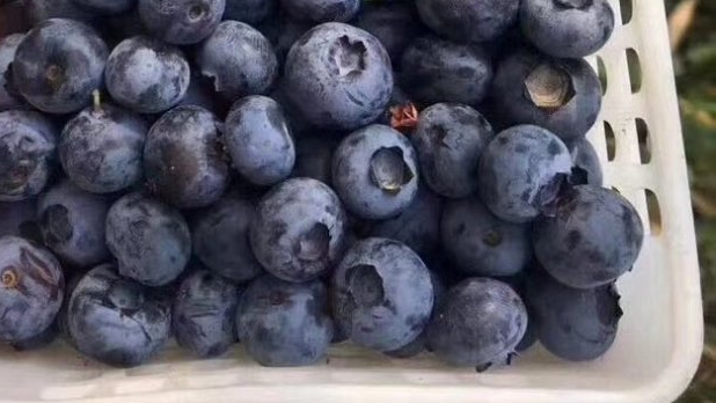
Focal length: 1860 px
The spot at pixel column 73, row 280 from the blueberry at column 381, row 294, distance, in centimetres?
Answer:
4.7 centimeters
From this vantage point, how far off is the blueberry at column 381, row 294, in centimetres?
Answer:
25.5 centimeters
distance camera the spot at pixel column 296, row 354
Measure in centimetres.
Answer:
25.7 centimeters
